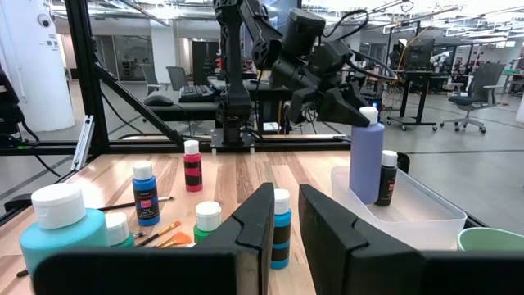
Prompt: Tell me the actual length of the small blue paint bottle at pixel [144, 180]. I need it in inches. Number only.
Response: 4

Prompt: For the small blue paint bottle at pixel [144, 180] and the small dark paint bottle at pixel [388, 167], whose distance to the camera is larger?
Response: small dark paint bottle

